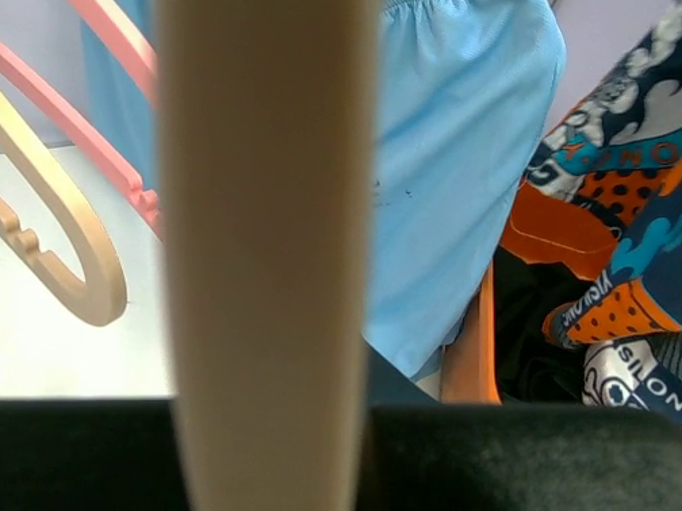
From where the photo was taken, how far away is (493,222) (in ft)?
1.43

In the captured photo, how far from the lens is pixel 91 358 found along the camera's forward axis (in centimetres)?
52.2

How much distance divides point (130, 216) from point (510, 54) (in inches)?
19.13

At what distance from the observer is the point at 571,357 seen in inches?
18.41

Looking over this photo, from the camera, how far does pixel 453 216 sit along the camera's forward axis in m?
0.44

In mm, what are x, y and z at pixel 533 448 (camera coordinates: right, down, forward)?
(12, 12, 33)

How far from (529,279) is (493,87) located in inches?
8.51

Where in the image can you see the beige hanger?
[267, 184]

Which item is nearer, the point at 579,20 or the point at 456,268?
the point at 456,268

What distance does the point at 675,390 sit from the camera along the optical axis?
0.41m

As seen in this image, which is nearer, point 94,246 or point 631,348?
point 94,246

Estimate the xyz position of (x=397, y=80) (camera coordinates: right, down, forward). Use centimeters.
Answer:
(4.2, -13.1, 39.3)

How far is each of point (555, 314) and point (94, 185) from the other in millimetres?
561

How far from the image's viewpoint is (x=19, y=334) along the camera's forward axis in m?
0.52

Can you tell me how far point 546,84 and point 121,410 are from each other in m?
0.37

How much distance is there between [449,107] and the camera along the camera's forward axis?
15.27 inches

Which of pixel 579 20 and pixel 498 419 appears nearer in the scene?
pixel 498 419

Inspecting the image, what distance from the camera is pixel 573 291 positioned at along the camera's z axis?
0.50 meters
